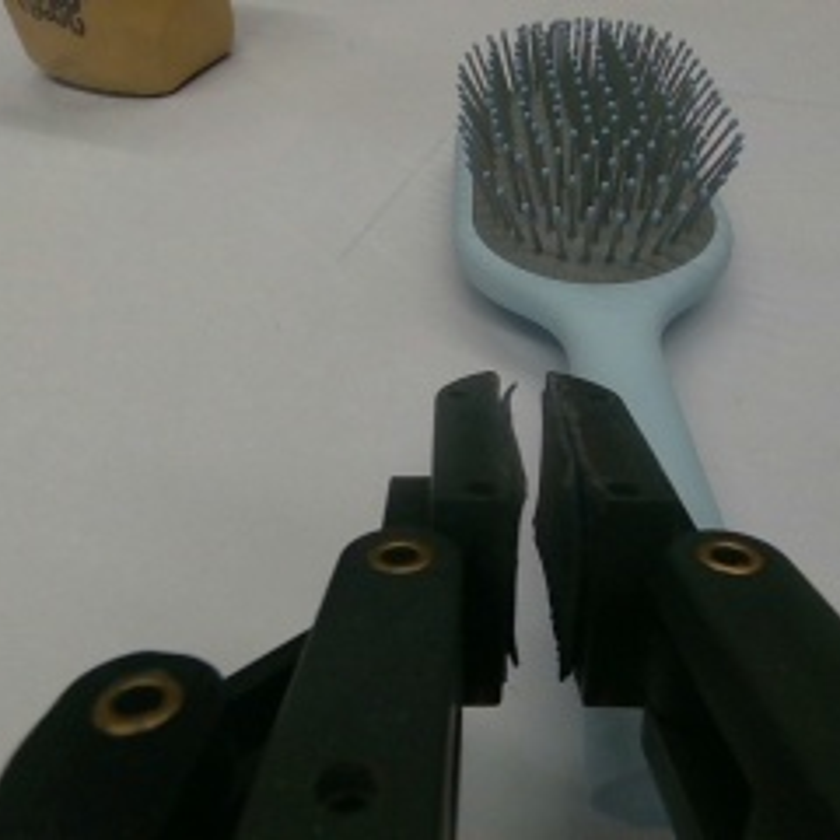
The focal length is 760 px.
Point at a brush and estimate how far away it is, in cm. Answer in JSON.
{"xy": [600, 131], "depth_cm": 18.2}
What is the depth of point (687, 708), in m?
0.065
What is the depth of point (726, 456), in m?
0.163
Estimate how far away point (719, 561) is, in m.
0.069
